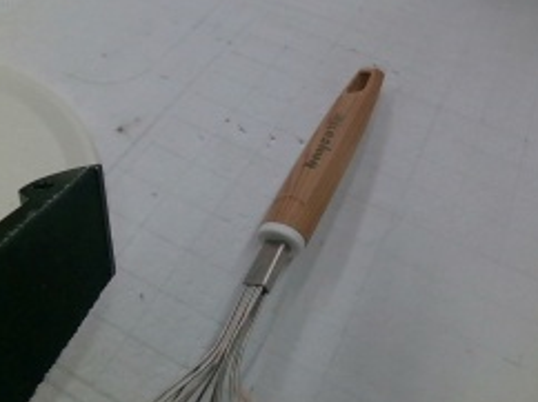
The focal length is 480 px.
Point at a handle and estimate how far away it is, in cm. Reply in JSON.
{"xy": [307, 189], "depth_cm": 19.7}
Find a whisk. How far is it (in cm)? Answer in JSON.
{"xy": [210, 385], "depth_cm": 16.9}
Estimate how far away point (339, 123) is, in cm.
22.6
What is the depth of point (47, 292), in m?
0.071
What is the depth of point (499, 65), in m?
0.295
